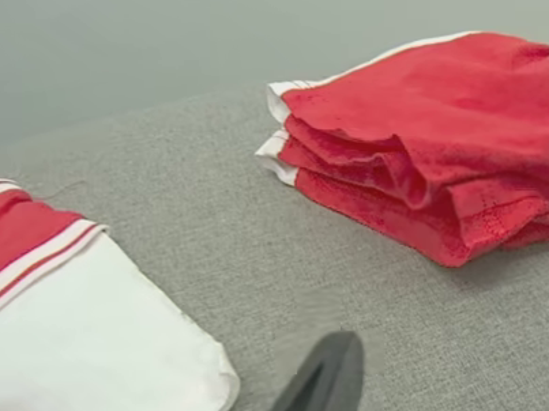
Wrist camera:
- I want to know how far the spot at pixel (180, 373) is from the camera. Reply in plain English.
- The spot at pixel (180, 373) sits about 9.6 inches away.
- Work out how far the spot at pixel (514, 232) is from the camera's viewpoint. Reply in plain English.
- About 9.4 inches from the camera.
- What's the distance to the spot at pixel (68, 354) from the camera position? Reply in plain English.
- 10.5 inches.
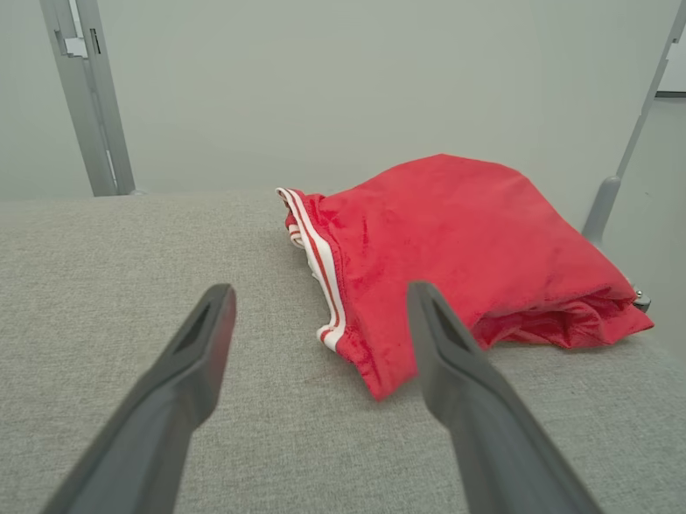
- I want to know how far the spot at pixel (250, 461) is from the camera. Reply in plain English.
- The spot at pixel (250, 461) sits about 7.8 inches away.
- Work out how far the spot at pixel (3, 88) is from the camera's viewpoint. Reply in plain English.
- About 24.0 inches from the camera.
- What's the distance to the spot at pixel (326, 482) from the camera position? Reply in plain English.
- 7.7 inches.
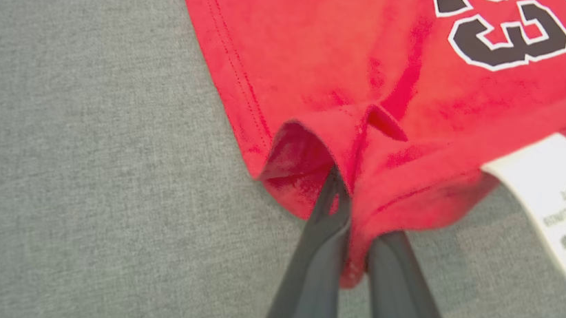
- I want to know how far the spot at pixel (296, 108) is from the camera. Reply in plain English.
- The spot at pixel (296, 108) sits about 7.0 inches away.
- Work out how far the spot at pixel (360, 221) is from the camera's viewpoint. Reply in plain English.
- About 3.1 inches from the camera.
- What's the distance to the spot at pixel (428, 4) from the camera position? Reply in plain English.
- 7.8 inches.
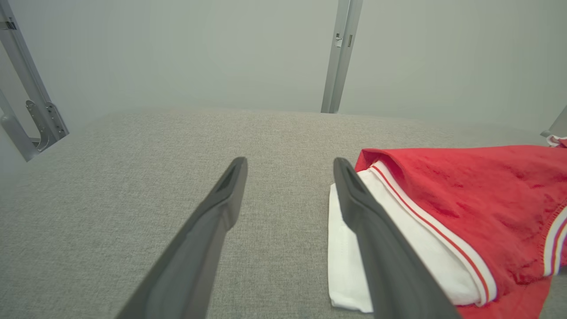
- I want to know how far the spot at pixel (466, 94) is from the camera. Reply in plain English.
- The spot at pixel (466, 94) sits about 30.7 inches away.
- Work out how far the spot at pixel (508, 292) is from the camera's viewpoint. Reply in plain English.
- About 6.6 inches from the camera.
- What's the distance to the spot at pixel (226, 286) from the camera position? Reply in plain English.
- 6.7 inches.
